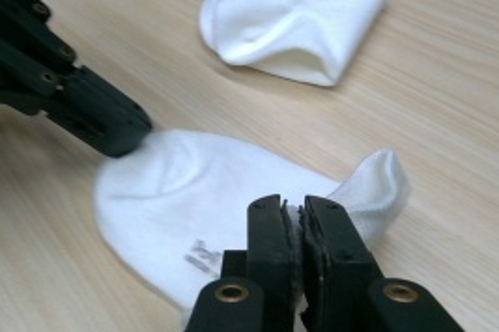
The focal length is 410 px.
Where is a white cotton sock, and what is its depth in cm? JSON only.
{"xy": [283, 27], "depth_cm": 21.7}
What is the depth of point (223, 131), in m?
0.203
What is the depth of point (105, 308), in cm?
16.1
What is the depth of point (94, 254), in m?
0.174
